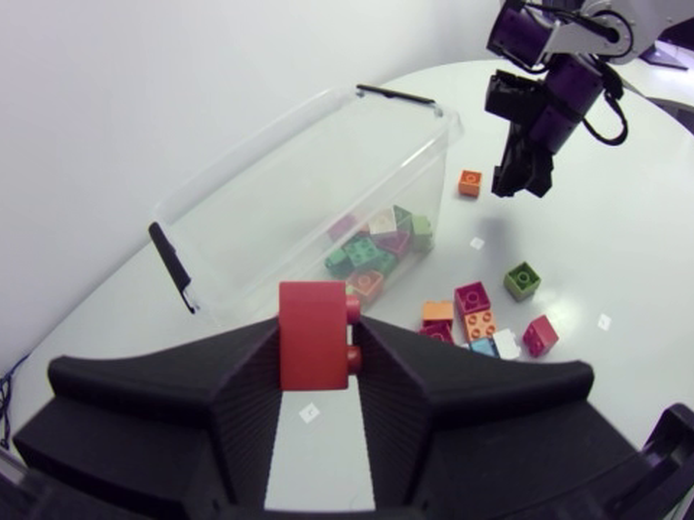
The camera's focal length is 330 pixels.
[request] Give me the range from the camera to the point at x=430, y=61. Answer in cm. Format: JSON
[reply] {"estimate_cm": 84.9}
[request] How far into the scene is the red brick at x=313, y=332, counting from the camera? Answer in cm. Format: JSON
[reply] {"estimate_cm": 9.6}
[request] I want to know how far the point at x=378, y=142 is from the camera. Answer in cm. Format: JSON
[reply] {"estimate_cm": 38.7}
